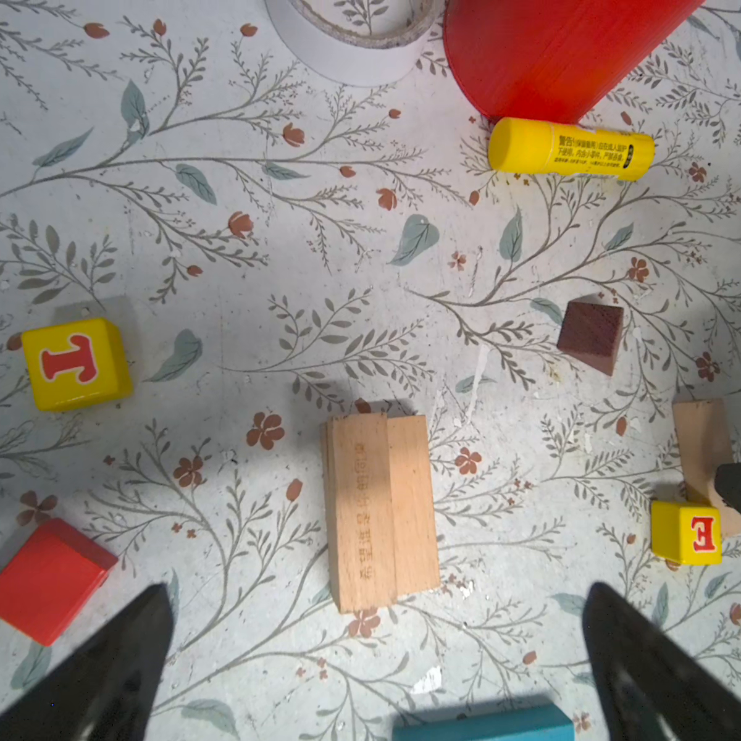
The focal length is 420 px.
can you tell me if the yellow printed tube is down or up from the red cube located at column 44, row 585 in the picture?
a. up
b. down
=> a
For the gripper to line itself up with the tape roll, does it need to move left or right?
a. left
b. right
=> a
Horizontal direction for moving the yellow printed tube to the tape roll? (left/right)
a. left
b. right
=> a
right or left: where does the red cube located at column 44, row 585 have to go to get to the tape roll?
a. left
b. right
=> b
